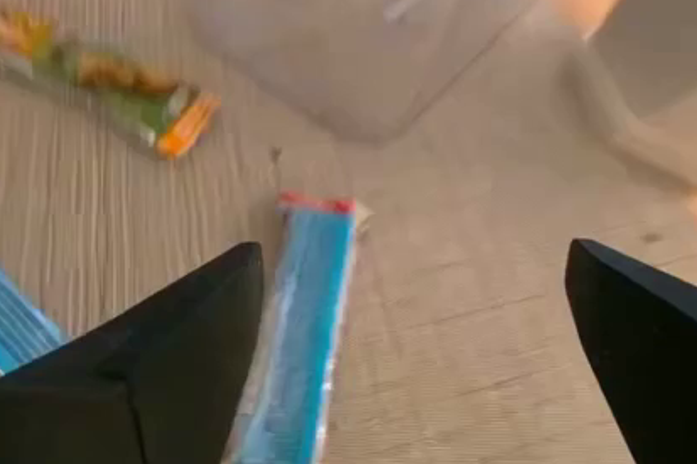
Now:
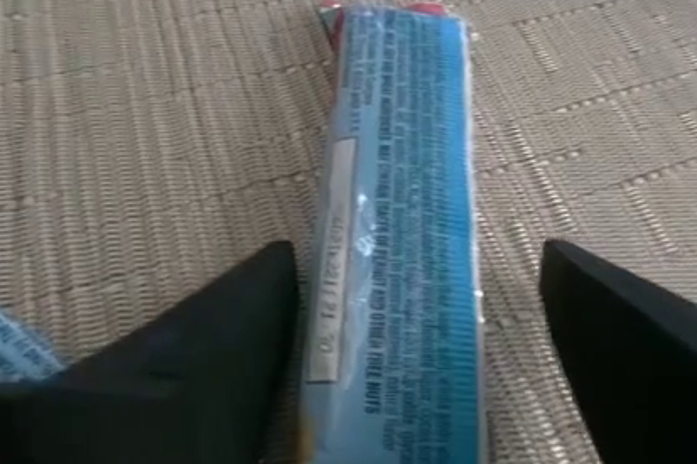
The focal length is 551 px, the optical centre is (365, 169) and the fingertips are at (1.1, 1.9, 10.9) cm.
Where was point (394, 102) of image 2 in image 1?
[305, 276]
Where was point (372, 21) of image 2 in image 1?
[303, 219]
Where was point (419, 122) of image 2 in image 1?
[315, 291]
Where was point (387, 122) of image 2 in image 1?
[298, 290]
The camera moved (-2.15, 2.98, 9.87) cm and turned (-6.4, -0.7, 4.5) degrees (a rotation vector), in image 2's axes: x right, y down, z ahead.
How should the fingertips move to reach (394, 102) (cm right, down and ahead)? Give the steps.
In image 1: (305, 276)
Lens distortion: small
Without the rotation = (305, 276) rotated by (6.4, 0.7, -4.5) degrees = (319, 217)
Shift in y = 217 − 102 = 115 px
Pixels from centre = 217 − 169 = 48 px
Depth = (focal length × move down − pixels from centre × move ahead) / shift = (551 × 2.98 − 48 × 9.87) / 115 = (1641.98 − 473.76) / 115 = 1168.22 / 115 = 10.2 cm
Right of the camera = (x − centre x) × depth / focal length = (394 − 365) × 10.2 / 551 = 0.5 cm
Down from the camera = (y − centre y) × depth / focal length = (102 − 169) × 10.2 / 551 = -1.2 cm
From the fingertips = (right, down, depth) − fingertips = (0.5, -1.2, 10.2) − (1.1, 1.9, 10.9) = (-0.6, -3.1, -0.7) cm
Is that point where the fingertips would close? no
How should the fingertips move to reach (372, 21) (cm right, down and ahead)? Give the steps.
In image 1: (303, 219)
Lens distortion: small
Without the rotation = (303, 219) rotated by (6.4, 0.7, -4.5) degrees = (312, 162)
Shift in y = 162 − 21 = 141 px
Pixels from centre = 162 − 169 = -7 px
Depth = (focal length × move down − pixels from centre × move ahead) / shift = (551 × 2.98 − (-7) × 9.87) / 141 = (1641.98 − (-69.09)) / 141 = 1711.07 / 141 = 12.1 cm
Right of the camera = (x − centre x) × depth / focal length = (372 − 365) × 12.1 / 551 = 0.2 cm
Down from the camera = (y − centre y) × depth / focal length = (21 − 169) × 12.1 / 551 = -3.3 cm
From the fingertips = (right, down, depth) − fingertips = (0.2, -3.3, 12.1) − (1.1, 1.9, 10.9) = (-0.9, -5.2, 1.2) cm
Is that point where the fingertips would close? no
